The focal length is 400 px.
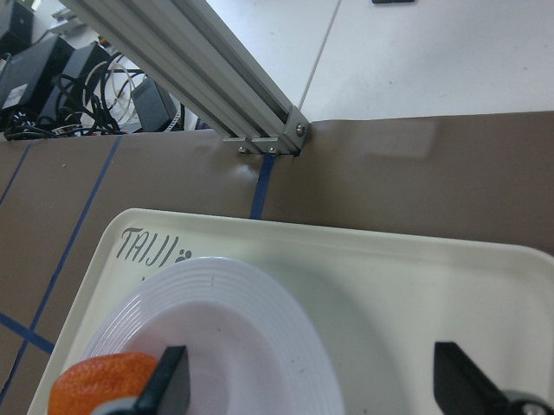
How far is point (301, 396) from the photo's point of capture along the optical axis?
23.3 cm

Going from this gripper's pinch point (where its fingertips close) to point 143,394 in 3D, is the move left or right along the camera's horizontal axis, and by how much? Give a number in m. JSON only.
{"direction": "left", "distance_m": 0.050}

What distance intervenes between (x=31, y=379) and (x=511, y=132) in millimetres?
452

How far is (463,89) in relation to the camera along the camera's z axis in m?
0.34

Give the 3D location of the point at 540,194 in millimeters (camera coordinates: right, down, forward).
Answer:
(140, -7, 215)

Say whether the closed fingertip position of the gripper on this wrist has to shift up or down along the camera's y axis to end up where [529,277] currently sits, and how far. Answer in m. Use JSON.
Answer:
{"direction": "up", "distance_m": 0.023}

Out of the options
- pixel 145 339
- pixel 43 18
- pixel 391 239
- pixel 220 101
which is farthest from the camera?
pixel 43 18

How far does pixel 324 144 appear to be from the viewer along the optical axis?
0.31 meters

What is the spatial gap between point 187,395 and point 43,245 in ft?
1.36

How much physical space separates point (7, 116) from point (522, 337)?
94.5 cm

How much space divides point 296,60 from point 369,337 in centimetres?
35.3

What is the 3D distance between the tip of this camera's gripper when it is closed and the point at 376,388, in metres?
0.08

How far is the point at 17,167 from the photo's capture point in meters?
0.61

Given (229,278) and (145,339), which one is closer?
(229,278)

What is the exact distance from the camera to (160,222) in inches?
14.47

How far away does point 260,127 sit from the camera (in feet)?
0.97

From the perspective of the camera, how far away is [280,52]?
0.50 metres

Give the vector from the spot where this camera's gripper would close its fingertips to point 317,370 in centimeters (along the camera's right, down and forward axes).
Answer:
(1.0, 3.4, 6.6)

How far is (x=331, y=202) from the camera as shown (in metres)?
0.28

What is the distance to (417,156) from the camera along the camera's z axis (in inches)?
10.38

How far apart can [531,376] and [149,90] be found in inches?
21.87

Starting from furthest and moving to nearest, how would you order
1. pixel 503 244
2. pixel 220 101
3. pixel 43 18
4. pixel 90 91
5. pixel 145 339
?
pixel 43 18, pixel 90 91, pixel 145 339, pixel 220 101, pixel 503 244

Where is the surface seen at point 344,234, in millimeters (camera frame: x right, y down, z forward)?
(42, 17, 259)

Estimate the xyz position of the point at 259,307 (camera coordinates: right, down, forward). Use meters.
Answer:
(-0.013, 0.065, 0.263)

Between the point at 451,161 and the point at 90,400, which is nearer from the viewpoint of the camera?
the point at 90,400

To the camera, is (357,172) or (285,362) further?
(357,172)
